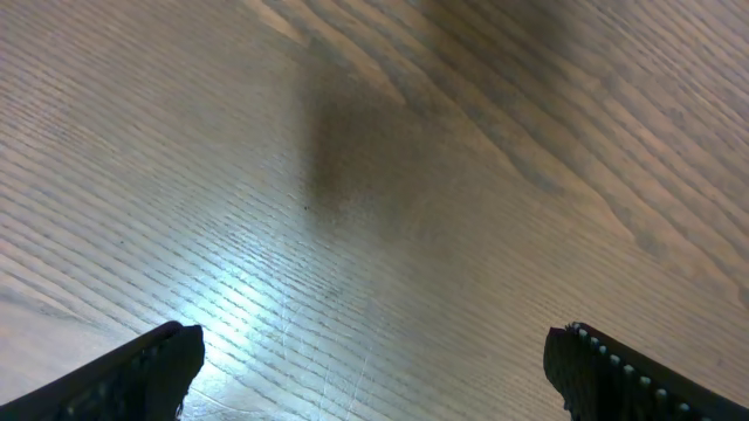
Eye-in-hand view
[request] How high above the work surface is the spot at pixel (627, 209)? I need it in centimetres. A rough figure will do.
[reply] 0
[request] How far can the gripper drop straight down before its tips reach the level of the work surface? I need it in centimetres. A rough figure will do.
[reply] 11
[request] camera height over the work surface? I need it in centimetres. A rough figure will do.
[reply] 21
